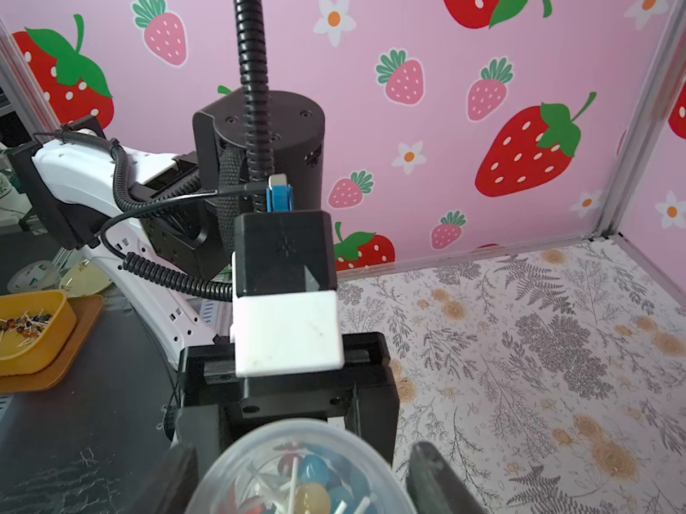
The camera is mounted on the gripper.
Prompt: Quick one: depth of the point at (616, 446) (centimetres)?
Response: Around 53.9 centimetres

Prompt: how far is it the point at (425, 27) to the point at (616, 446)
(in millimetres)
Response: Around 606 millimetres

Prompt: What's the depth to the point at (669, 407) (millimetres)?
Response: Around 572 millimetres

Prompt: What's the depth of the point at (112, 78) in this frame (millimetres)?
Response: Around 568 millimetres

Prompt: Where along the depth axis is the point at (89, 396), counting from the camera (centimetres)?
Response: Around 62.9 centimetres

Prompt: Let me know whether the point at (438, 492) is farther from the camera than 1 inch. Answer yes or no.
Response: Yes

